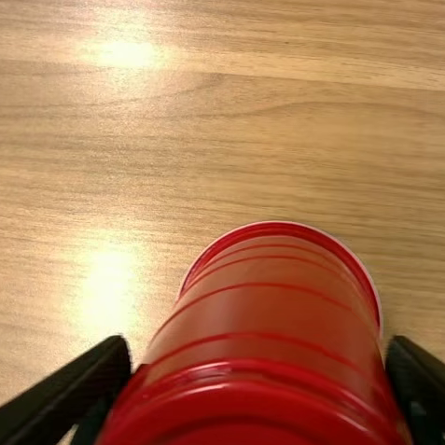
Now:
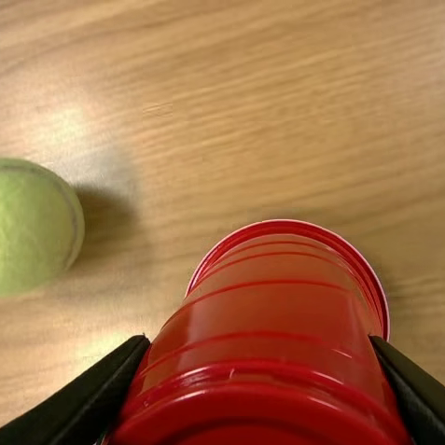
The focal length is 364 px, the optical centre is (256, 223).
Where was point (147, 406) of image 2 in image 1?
on the gripper
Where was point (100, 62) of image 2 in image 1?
[391, 146]
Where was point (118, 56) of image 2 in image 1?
[418, 148]
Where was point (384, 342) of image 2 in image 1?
on the gripper
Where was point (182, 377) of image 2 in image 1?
on the gripper
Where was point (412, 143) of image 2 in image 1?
out of view
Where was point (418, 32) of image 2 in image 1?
out of view
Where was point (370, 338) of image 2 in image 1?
on the gripper
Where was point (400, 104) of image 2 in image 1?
out of view
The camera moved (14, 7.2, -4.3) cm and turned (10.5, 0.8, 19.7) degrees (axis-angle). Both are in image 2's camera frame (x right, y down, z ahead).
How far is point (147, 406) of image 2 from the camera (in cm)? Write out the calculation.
In image 1: it moves with the camera, so can't triangulate
Depth by eye ≈ 6.9 cm
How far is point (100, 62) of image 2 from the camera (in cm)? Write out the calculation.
In image 1: (391, 146)
Lens distortion: small
Without the rotation = (391, 146) rotated by (-10.5, -0.8, -19.7) degrees = (360, 174)
Shift in x = 360 - 100 = 260 px
Pixels from centre = 360 - 256 = 104 px
Depth = (focal length * move right - pixels from centre * move ahead) / shift = (364 * 14 - 104 * (-4.3)) / 260 = (5096 - (-447.2)) / 260 = 5543.2 / 260 = 21.3 cm
